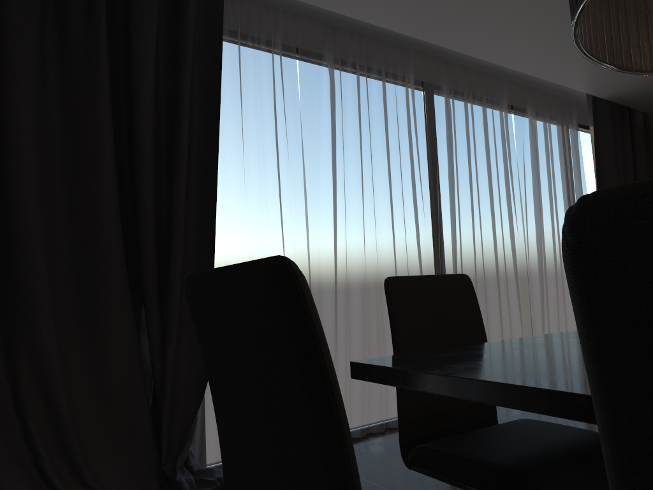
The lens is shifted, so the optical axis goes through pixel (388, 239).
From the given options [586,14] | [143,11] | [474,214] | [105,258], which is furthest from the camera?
[474,214]

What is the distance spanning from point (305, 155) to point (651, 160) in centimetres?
396

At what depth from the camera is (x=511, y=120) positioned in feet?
16.1

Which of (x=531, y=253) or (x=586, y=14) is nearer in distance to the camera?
(x=586, y=14)

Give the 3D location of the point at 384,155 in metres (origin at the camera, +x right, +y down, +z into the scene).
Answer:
(-0.03, -0.58, 3.87)

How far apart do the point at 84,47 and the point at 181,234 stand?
944mm

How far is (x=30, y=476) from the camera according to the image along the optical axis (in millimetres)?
2231

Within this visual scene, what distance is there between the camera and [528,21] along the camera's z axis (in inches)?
135

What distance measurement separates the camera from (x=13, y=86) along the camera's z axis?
2329 millimetres

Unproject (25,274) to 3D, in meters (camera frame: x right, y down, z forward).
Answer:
(-1.48, 0.14, 2.29)

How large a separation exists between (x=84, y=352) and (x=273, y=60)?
75.9 inches

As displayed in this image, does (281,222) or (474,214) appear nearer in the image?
(281,222)

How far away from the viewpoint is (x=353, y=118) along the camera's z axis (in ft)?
12.3

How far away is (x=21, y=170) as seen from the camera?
2319 millimetres

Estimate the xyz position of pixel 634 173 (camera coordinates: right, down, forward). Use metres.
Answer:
(2.45, -0.66, 5.58)

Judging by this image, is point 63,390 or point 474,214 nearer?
point 63,390

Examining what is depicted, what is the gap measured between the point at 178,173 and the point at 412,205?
173 centimetres

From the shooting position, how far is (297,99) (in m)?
3.49

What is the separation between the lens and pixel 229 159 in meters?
3.17

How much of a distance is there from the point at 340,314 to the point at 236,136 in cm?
125

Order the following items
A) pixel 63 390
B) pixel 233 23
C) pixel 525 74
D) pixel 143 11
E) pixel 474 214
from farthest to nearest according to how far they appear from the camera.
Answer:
pixel 525 74, pixel 474 214, pixel 233 23, pixel 143 11, pixel 63 390

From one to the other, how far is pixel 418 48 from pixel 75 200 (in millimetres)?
2629

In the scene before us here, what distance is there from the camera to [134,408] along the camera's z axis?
102 inches
